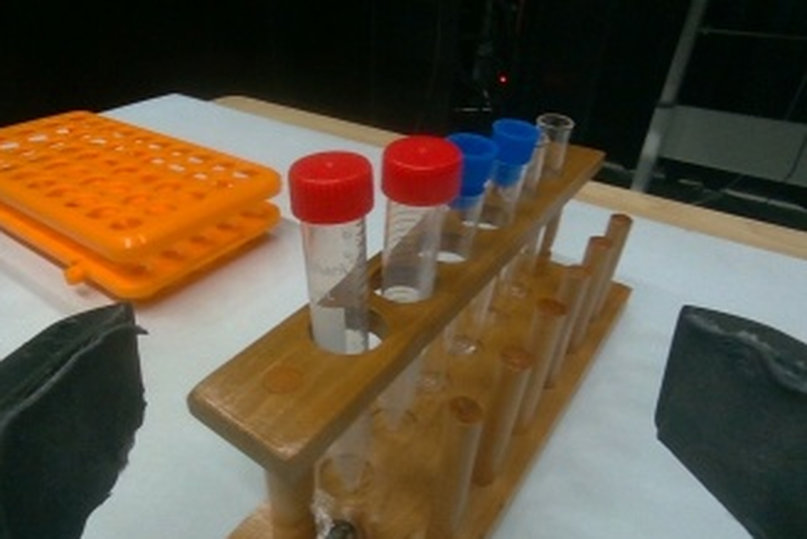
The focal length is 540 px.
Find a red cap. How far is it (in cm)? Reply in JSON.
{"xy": [330, 175], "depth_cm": 12.3}
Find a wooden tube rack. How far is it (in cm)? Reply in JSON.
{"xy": [289, 395], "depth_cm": 13.2}
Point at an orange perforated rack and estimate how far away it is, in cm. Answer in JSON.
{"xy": [124, 200], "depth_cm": 31.6}
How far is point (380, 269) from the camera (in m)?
0.179
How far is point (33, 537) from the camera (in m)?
0.060
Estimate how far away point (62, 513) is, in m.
0.066
